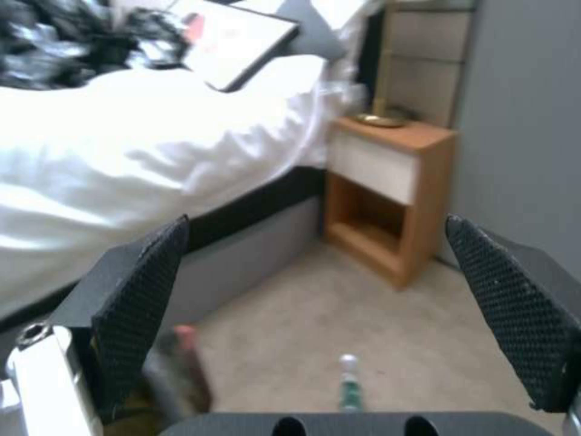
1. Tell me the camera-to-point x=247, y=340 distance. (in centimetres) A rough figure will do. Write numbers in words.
seventy-seven centimetres
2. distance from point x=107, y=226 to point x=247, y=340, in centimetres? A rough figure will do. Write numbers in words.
thirty-eight centimetres
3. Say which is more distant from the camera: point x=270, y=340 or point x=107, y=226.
point x=270, y=340
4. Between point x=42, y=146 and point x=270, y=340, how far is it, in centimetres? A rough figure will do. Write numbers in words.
fifty-six centimetres
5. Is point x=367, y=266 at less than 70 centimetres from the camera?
no
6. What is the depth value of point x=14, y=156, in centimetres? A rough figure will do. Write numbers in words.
forty-nine centimetres
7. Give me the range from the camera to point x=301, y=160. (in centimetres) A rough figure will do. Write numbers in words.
eighty-four centimetres
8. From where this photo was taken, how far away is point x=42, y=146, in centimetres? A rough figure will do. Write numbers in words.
fifty centimetres
